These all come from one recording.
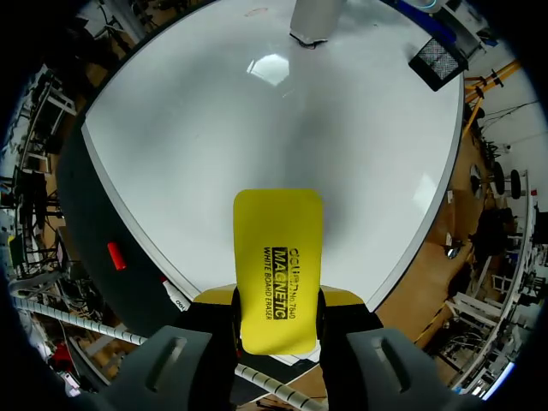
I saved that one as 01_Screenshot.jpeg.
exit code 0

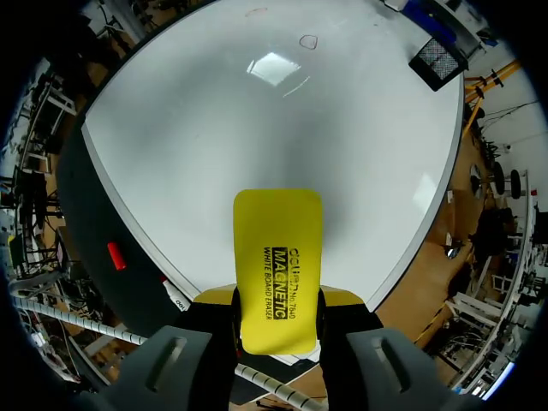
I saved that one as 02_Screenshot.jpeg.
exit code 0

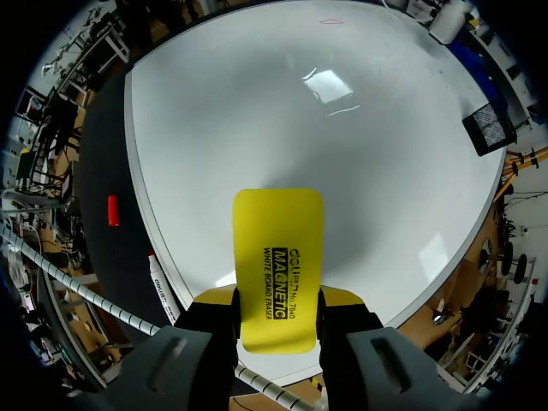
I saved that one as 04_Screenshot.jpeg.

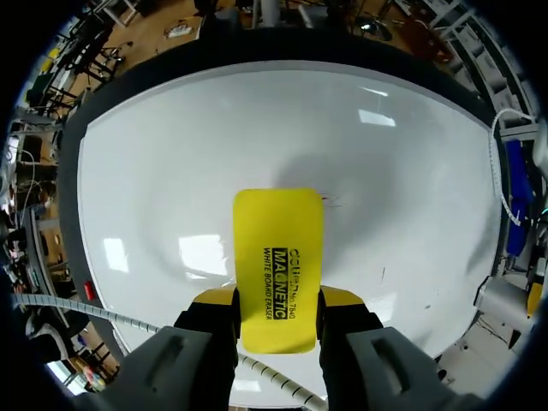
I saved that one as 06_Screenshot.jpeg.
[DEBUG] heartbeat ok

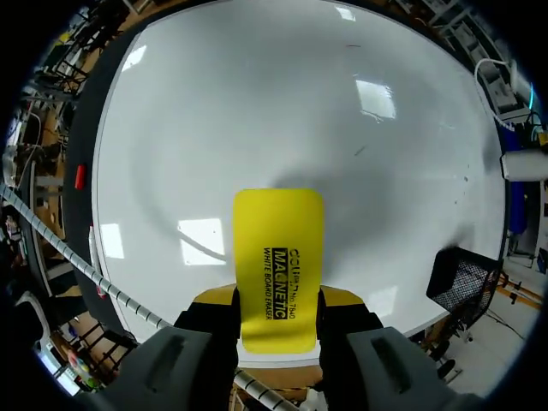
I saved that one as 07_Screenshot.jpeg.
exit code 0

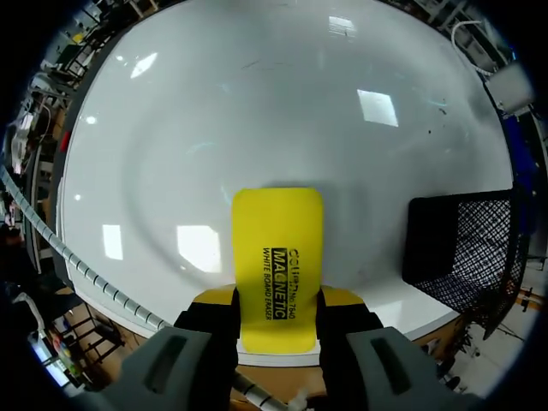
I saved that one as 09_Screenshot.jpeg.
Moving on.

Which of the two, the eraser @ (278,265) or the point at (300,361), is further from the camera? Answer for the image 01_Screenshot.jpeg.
point at (300,361)

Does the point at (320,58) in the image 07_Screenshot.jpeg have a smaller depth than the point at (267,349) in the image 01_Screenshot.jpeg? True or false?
false

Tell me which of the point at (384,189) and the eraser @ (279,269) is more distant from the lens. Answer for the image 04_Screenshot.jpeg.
point at (384,189)

